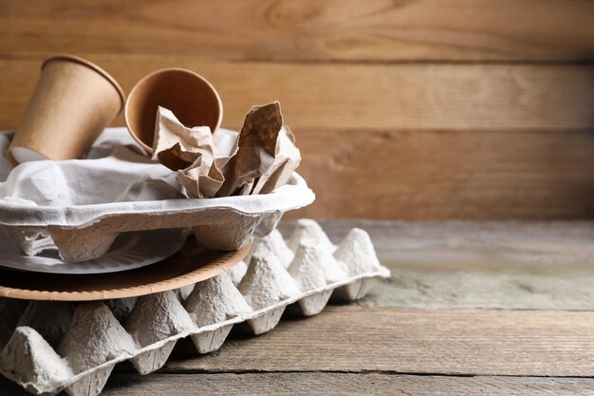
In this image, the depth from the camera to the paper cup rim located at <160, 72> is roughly 37.9 in.
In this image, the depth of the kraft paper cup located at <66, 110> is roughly 37.7 in.
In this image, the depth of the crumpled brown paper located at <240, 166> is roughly 32.7 in.
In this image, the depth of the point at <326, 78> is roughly 49.7 in.
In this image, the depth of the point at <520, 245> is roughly 46.9 in.
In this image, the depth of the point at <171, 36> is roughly 48.7 in.
